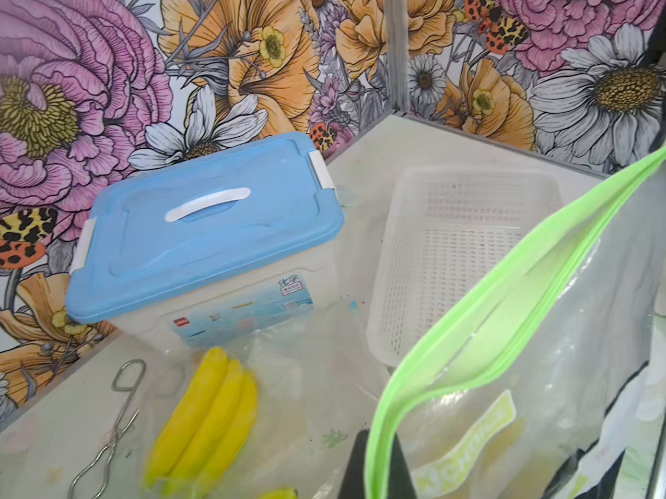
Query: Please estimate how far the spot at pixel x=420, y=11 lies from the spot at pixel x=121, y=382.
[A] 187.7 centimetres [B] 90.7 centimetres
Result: B
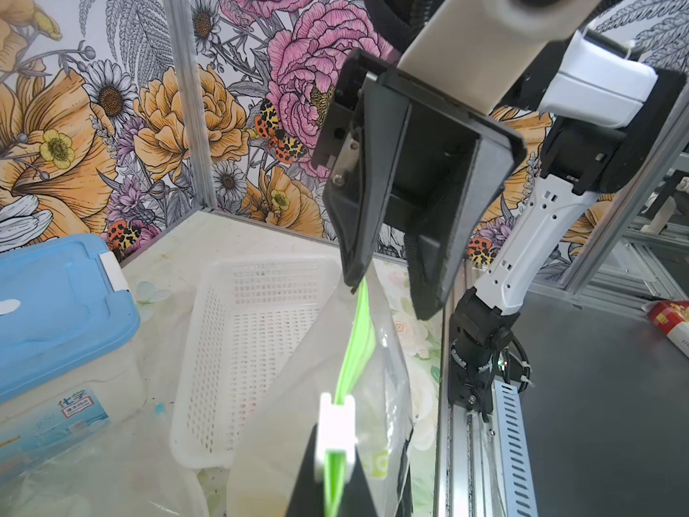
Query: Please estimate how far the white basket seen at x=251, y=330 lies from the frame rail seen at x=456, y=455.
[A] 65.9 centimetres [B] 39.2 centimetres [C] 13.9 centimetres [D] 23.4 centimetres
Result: B
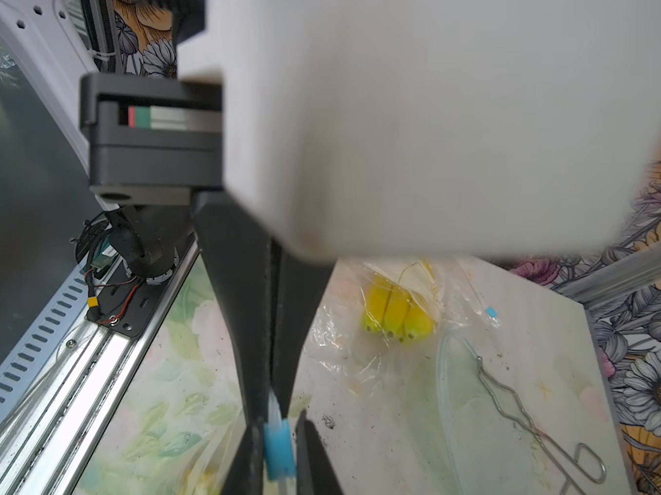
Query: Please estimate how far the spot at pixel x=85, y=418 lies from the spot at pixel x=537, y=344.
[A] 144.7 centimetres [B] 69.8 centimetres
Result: B
